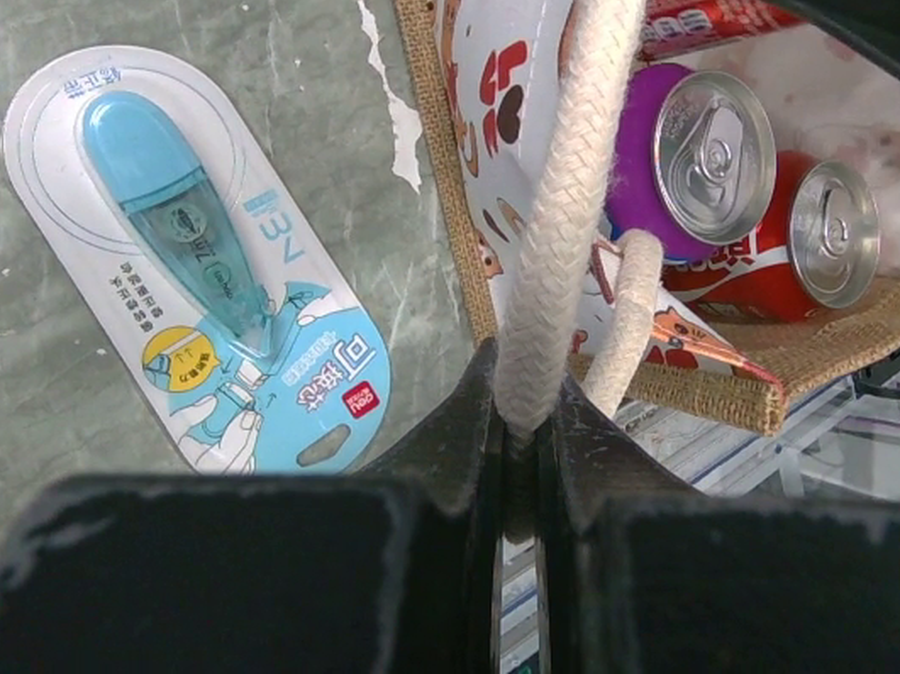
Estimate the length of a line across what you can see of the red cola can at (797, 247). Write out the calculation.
True span ~ 7.0 cm
Opposite edges: (732, 316), (862, 180)
Apparent span = sqrt((862 - 732)**2 + (316 - 180)**2) = 188 px
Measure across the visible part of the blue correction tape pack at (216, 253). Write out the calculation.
True span ~ 7.3 cm
Opposite edges: (104, 326), (293, 204)
Apparent span = sqrt((293 - 104)**2 + (326 - 204)**2) = 225 px
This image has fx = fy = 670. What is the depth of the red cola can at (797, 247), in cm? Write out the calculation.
Depth = focal length * true span / apparent span = 670 * 7.0 / 188 = 24.9 cm
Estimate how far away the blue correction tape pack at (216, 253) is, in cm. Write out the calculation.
Depth = focal length * true span / apparent span = 670 * 7.3 / 225 = 21.7 cm
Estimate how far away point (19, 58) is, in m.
0.20
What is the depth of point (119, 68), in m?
0.21
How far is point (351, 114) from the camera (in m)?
0.26
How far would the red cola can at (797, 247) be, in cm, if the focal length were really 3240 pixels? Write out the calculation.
Depth = focal length * true span / apparent span = 3240 * 7.0 / 188 = 120.6 cm
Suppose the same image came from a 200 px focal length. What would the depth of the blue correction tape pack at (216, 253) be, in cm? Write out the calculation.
Depth = focal length * true span / apparent span = 200 * 7.3 / 225 = 6.5 cm
